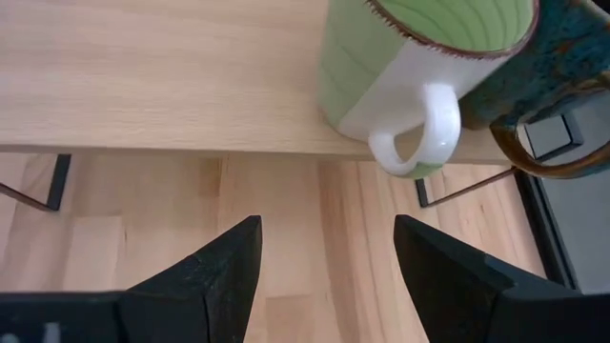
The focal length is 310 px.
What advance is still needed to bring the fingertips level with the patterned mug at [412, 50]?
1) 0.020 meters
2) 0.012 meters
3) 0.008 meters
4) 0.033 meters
4

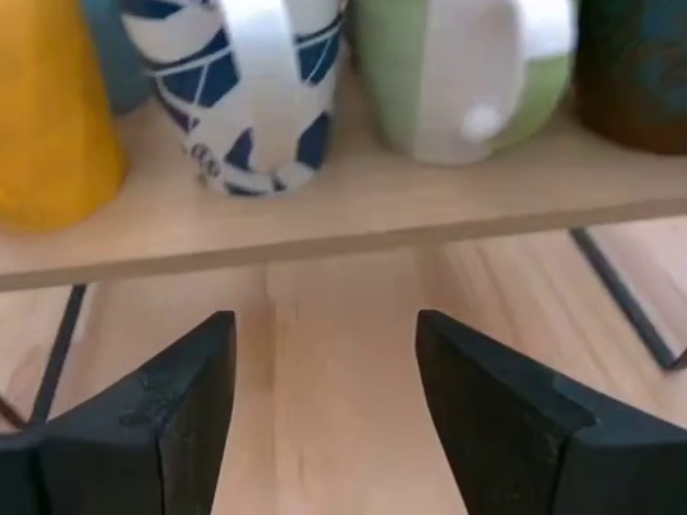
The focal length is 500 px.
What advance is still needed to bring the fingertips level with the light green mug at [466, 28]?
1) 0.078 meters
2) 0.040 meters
1

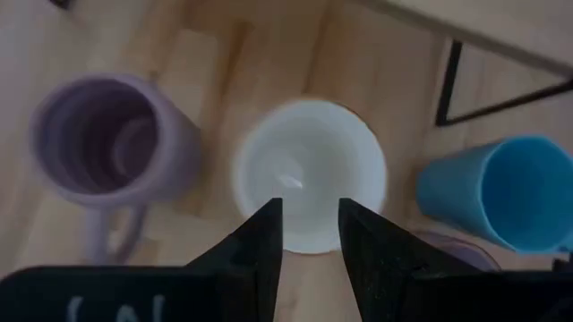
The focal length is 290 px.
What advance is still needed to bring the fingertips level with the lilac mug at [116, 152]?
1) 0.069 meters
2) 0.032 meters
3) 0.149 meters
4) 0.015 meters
3

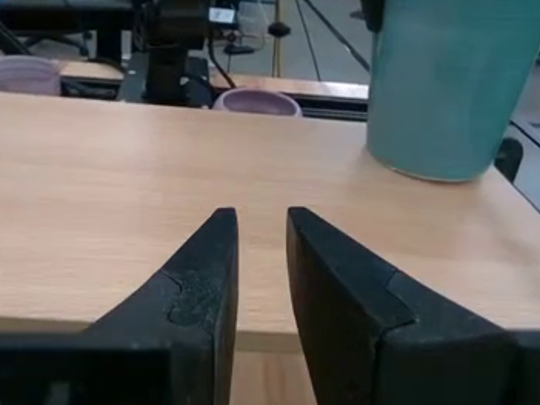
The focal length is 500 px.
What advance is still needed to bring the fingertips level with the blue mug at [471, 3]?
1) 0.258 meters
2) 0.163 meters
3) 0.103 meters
2

